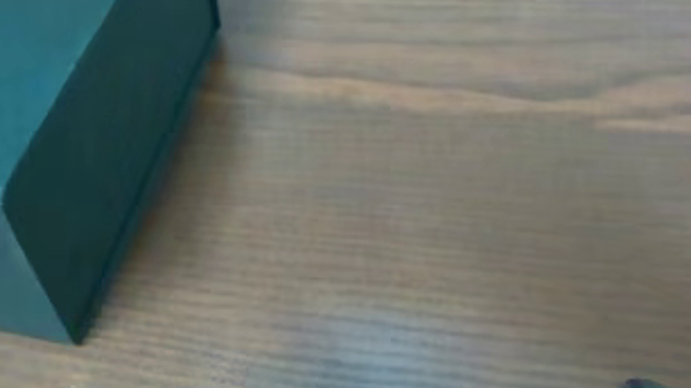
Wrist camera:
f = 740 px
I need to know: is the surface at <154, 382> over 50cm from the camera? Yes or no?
no
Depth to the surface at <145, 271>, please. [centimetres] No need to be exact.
Somewhere near 27cm.
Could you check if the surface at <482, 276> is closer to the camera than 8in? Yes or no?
no
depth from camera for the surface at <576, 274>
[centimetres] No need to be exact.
Around 27cm.
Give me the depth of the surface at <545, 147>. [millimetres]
I'd estimate 307mm.
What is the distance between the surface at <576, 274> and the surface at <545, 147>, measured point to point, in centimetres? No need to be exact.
6cm
